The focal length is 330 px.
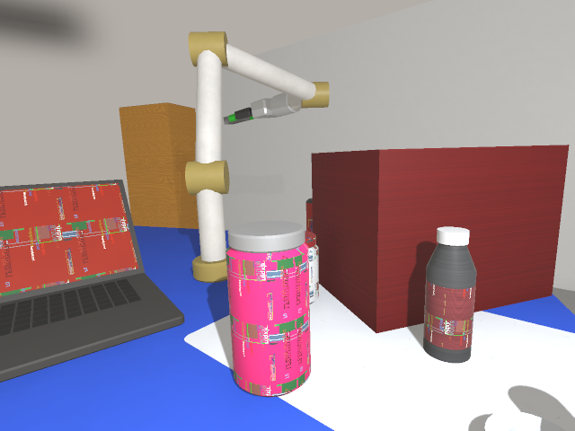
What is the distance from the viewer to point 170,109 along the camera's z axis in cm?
267.8

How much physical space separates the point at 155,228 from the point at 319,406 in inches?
36.16

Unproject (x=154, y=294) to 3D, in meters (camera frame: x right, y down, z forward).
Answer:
(-0.206, 0.123, 0.511)

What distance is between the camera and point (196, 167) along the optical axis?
0.56m

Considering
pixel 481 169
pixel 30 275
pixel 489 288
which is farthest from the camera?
pixel 30 275

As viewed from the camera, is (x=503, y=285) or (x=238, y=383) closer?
(x=238, y=383)

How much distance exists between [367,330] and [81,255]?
494mm

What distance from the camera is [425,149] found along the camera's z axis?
0.38 metres

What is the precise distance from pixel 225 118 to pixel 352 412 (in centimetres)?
95.2

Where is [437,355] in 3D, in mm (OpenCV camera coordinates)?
(158, 147, 348)

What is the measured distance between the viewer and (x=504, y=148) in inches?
16.56

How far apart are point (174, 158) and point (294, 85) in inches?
87.33

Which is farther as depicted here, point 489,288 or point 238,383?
point 489,288

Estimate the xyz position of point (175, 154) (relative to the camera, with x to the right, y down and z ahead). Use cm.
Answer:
(-93.0, -50.4, 275.7)

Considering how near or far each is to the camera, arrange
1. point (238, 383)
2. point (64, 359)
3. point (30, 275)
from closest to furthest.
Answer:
point (238, 383)
point (64, 359)
point (30, 275)

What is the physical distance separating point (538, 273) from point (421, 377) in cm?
28.7

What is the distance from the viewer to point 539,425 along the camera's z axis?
0.24 meters

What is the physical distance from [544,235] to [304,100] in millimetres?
554

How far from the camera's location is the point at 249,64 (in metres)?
0.67

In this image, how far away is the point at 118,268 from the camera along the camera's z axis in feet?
1.96

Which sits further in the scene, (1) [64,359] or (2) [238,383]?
(1) [64,359]

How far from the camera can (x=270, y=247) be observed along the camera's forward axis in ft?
0.90

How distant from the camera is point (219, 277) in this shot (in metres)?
0.58
